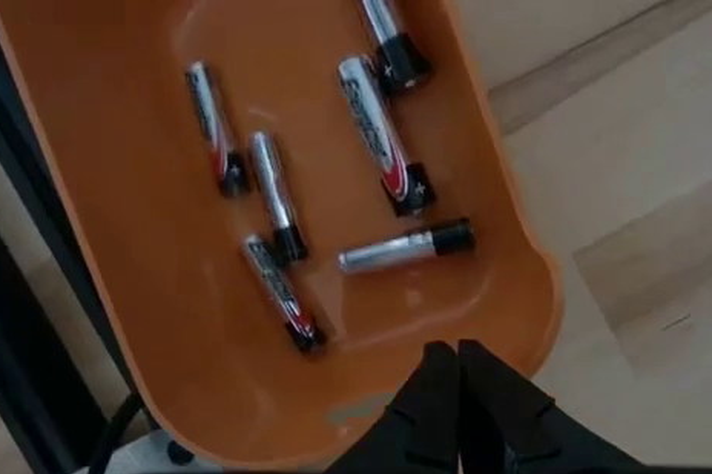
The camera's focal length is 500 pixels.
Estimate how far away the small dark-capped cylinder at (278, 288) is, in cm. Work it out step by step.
Actual size ≈ 4.5 cm
Edges: (247, 238), (315, 349)
Size in the image = sqrt((315 - 247)^2 + (349 - 238)^2) = 130 px
Distance = focal length * actual size / size in the image = 500 * 4.5 / 130 = 17.3 cm
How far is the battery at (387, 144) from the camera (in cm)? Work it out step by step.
Actual size ≈ 5.3 cm
Edges: (347, 58), (420, 212)
Size in the image = sqrt((420 - 347)^2 + (212 - 58)^2) = 170 px
Distance = focal length * actual size / size in the image = 500 * 5.3 / 170 = 15.6 cm
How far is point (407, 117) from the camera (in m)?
0.160
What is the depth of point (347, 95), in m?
0.159
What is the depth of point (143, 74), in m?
0.161
